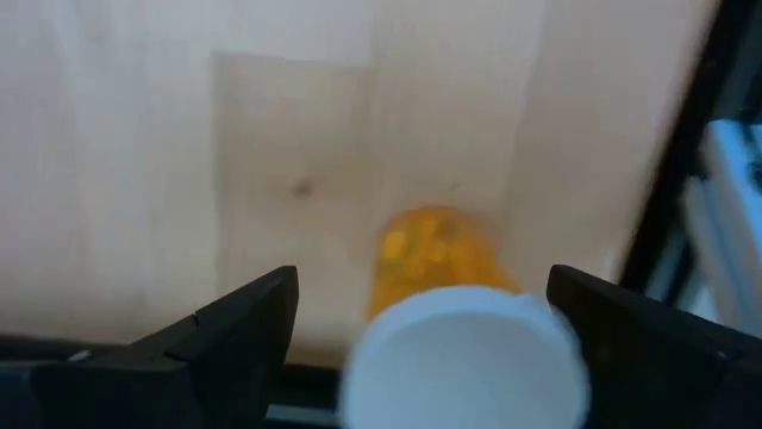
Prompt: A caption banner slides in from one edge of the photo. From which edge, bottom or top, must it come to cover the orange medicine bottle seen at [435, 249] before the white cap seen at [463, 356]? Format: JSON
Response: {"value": "top"}

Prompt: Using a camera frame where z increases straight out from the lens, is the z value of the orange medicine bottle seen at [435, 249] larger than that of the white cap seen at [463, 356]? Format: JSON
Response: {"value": "yes"}

